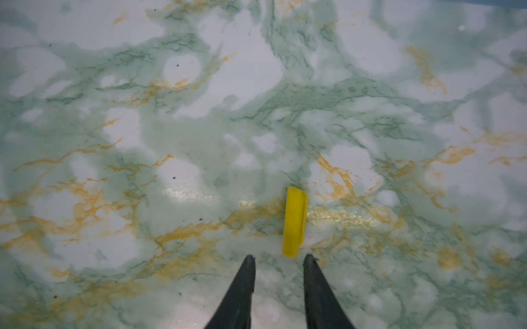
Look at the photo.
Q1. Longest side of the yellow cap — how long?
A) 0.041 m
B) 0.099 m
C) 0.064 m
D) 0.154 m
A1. A)

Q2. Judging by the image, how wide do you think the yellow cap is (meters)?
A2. 0.014 m

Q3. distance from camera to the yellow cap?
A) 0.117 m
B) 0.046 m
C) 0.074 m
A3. A)

